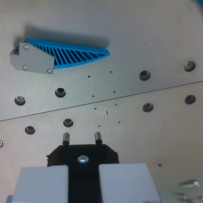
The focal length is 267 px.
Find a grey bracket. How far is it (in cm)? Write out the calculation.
Position in the image: (31, 59)
Opposite edges: (9, 54), (53, 61)
Apparent size = √((53 − 9)² + (61 − 54)²) = 45 px
Actual size ≈ 6.2 cm
Distance = focal length × actual size / apparent size = 267 × 6.2 / 45 = 36.8 cm
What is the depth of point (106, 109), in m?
0.47
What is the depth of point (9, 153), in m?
0.51
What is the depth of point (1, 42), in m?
0.41
